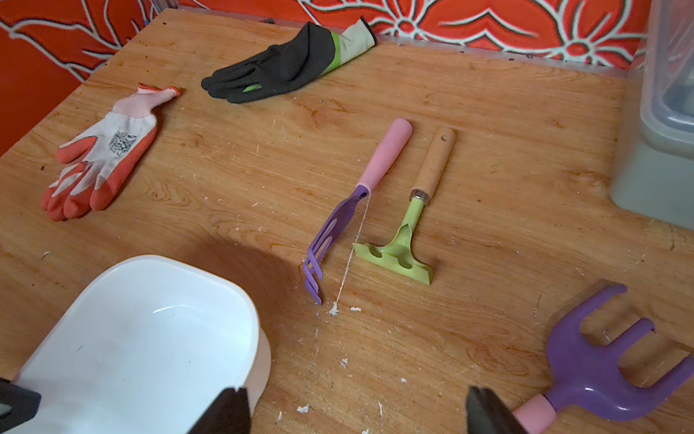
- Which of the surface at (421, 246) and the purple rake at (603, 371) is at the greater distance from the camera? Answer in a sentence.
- The surface at (421, 246) is further.
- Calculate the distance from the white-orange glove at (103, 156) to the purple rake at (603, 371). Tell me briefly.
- roughly 57.4 centimeters
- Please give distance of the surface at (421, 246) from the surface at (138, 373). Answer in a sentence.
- My estimate is 27.1 centimeters.
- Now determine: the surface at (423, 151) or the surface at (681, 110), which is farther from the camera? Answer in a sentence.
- The surface at (423, 151) is farther.
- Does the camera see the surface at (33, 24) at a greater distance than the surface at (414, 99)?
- Yes.
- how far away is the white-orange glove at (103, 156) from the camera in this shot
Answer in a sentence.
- I'd say 48.3 centimeters.
